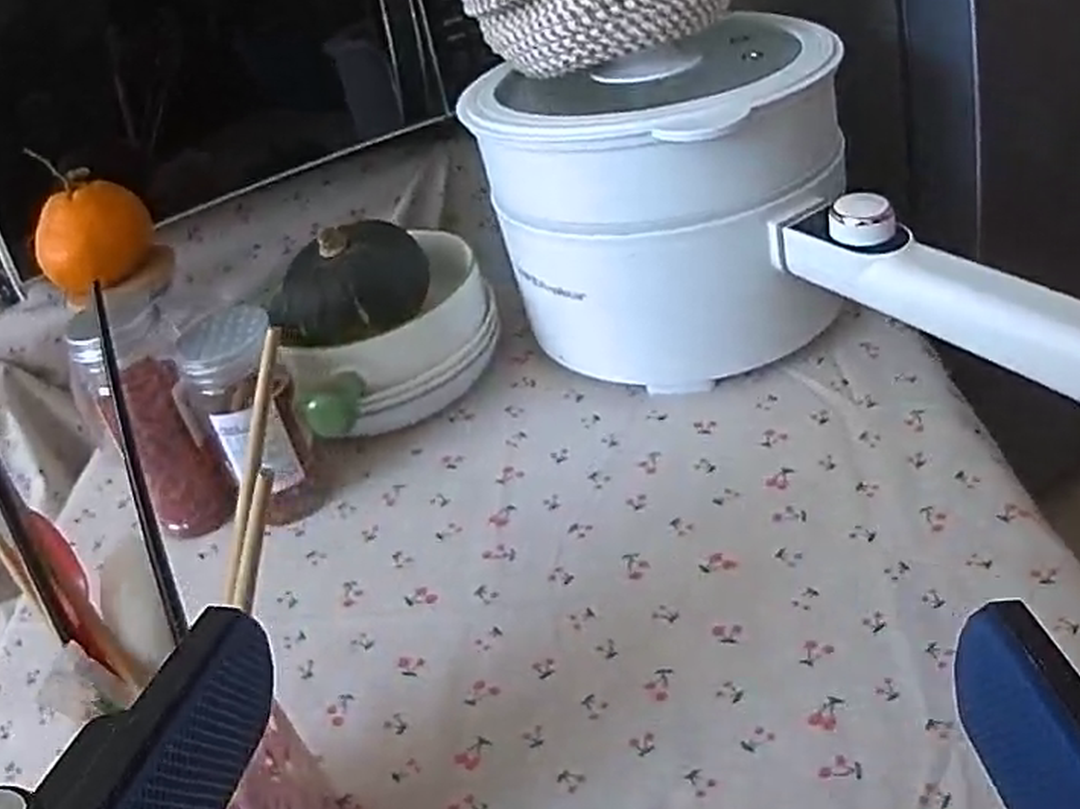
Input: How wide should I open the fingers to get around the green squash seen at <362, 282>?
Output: 10.1 cm
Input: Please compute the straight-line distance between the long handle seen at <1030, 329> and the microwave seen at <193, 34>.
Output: 58.7 cm
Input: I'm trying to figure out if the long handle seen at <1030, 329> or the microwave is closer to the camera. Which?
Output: the long handle
